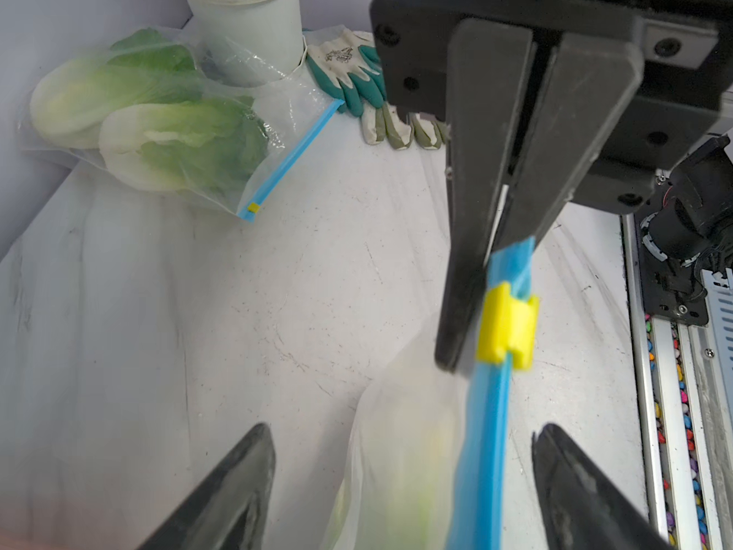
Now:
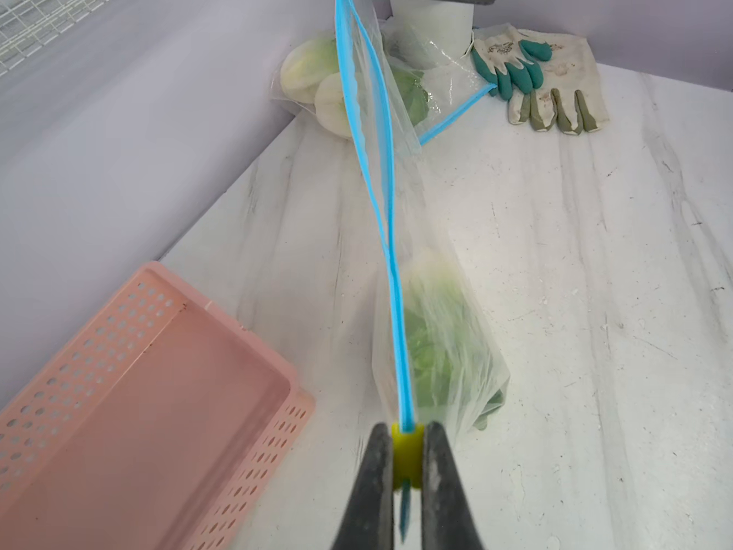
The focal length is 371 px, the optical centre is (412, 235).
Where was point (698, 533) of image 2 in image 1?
hidden
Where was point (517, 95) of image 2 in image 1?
[368, 110]
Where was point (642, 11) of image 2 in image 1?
hidden
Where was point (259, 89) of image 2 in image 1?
out of view
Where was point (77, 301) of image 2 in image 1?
out of view
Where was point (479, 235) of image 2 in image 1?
[359, 287]
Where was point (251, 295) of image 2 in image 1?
[49, 462]
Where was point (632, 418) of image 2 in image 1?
hidden
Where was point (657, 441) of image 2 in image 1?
hidden
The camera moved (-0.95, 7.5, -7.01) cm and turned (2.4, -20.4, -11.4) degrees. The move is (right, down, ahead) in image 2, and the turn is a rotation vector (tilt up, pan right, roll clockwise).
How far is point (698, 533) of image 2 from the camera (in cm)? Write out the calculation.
In image 1: hidden, so can't triangulate
Estimated depth ≈ 31.5 cm
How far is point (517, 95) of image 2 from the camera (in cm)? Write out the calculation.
In image 1: (368, 110)
Lens distortion: small, but non-square pixels can throw off triangulation
Estimated depth ≈ 60.8 cm
